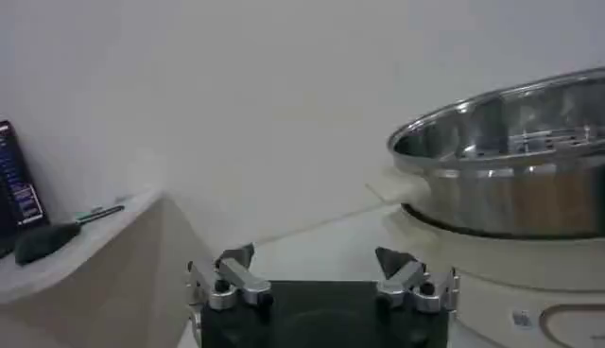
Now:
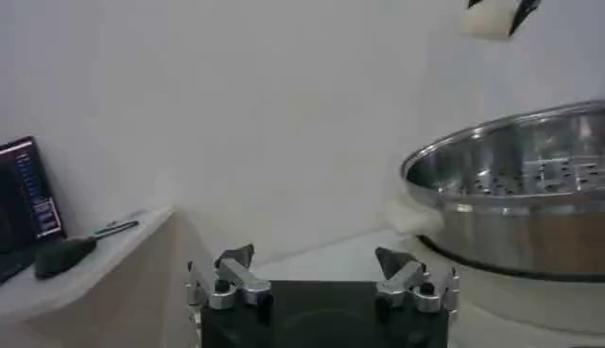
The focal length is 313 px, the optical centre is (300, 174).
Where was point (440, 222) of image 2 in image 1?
[426, 189]
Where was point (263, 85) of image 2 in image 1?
[249, 65]
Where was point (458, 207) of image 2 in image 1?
[445, 173]
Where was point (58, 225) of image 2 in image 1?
[39, 212]
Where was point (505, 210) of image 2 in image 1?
[490, 173]
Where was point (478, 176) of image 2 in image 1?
[465, 151]
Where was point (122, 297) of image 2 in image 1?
[110, 284]
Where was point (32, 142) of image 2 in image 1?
[9, 126]
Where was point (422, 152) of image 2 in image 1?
[409, 127]
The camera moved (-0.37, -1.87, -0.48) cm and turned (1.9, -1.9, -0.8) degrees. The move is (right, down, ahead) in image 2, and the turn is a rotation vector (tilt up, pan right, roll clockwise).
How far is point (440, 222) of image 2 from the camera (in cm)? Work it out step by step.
In image 1: (426, 189)
Lens distortion: small
Corrected for the turn = (426, 189) rotated by (-1.9, 1.9, 0.8) degrees = (438, 202)
Parallax in y = 202 − 222 = -20 px
Pixels from centre = 202 − 174 = 28 px
Depth = (focal length × move down − pixels from centre × move ahead) ÷ parallax = (313 × (-1.87) − 28 × (-0.48)) ÷ (-20) = (-585.31 − (-13.44)) ÷ (-20) = -571.87 ÷ (-20) = 28.6 cm
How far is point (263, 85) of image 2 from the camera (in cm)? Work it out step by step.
In image 1: (249, 65)
Lens distortion: small
Corrected for the turn = (249, 65) rotated by (-1.9, 1.9, 0.8) degrees = (262, 76)
Parallax in y = 76 − 85 = -9 px, too small to triangulate
Estimated depth ≈ 68.5 cm
